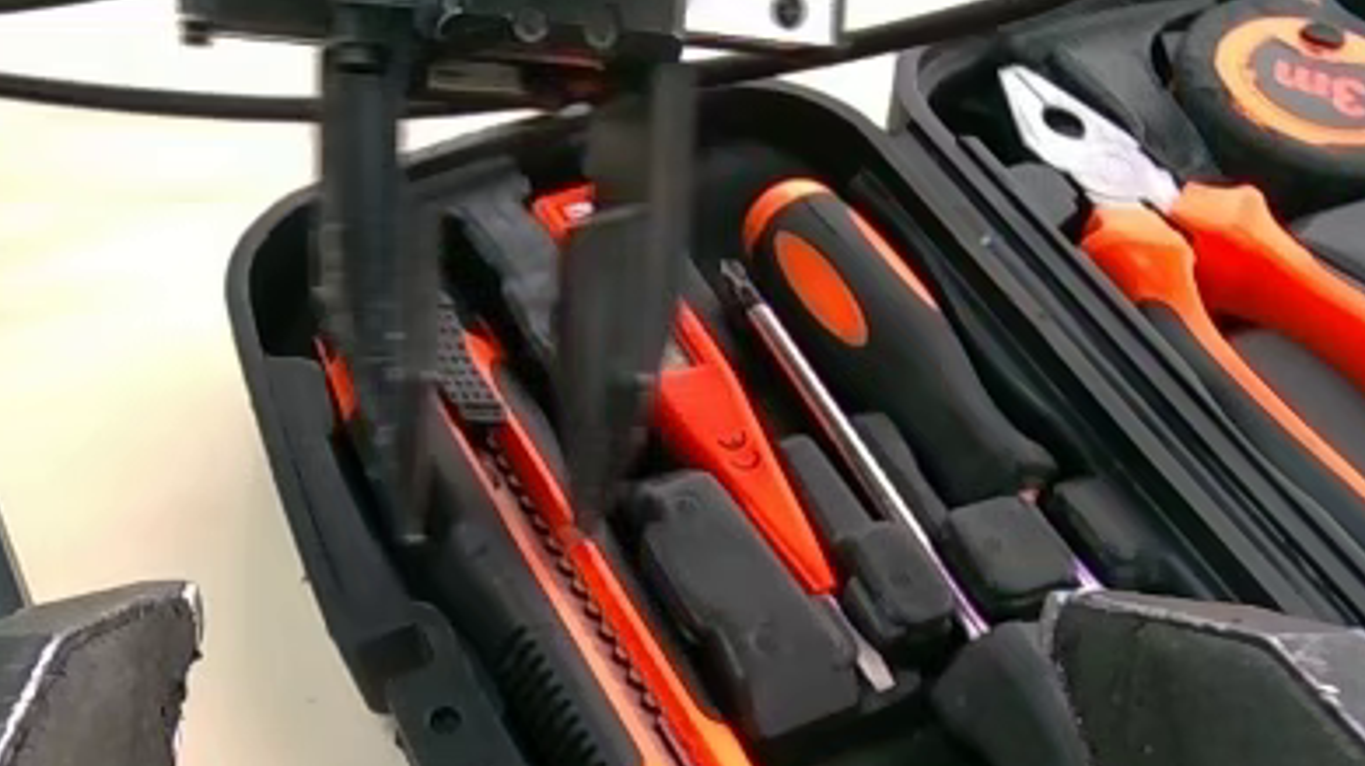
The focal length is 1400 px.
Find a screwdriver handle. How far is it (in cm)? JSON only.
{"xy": [880, 341], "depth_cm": 25.6}
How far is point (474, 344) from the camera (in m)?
0.259
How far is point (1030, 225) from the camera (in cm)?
27.1
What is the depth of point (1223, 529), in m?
0.230
